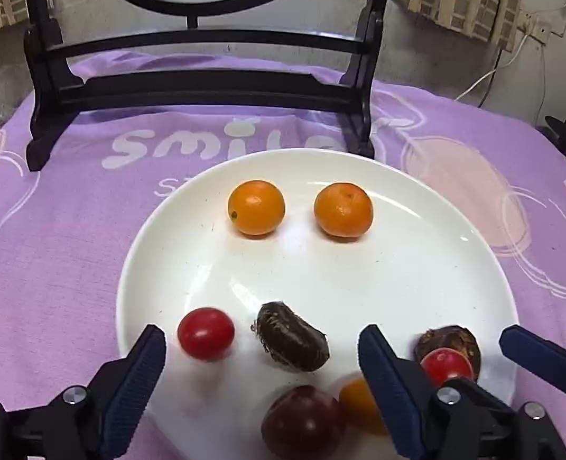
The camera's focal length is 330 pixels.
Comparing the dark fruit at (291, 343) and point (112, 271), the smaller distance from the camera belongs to the dark fruit at (291, 343).
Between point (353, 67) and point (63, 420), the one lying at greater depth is point (353, 67).
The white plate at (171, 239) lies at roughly 201 mm from the camera.
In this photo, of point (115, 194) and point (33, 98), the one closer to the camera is point (115, 194).
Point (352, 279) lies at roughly 217 mm from the camera.
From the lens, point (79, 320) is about 171 mm away.
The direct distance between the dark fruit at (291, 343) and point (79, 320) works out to 134 mm.
